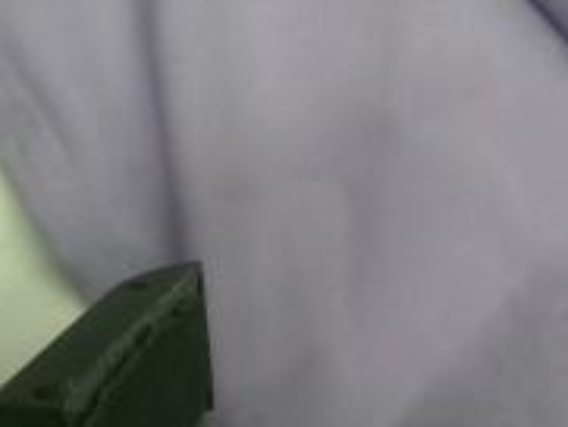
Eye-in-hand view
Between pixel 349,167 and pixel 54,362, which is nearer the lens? It's pixel 54,362.
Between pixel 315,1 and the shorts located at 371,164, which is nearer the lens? It's the shorts located at 371,164.
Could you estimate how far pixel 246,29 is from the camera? Depth: 18.6 cm.
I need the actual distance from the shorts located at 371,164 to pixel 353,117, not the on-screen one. Just about 1.5 cm.
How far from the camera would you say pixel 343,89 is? Looks like 17.9 cm.
